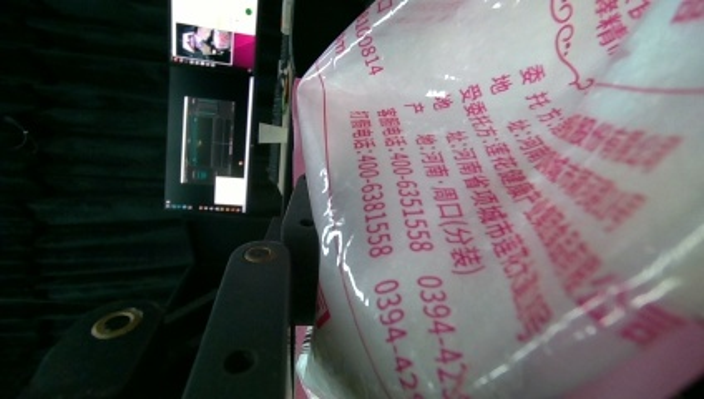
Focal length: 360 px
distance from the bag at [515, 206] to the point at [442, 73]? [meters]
0.06 m

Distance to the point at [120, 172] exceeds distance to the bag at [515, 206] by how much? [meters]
1.91 m

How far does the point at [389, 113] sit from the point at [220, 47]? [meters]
1.94 m

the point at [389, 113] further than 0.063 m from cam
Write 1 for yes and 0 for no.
1

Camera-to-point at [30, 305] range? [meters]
2.00 m

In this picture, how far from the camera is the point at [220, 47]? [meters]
1.78 m

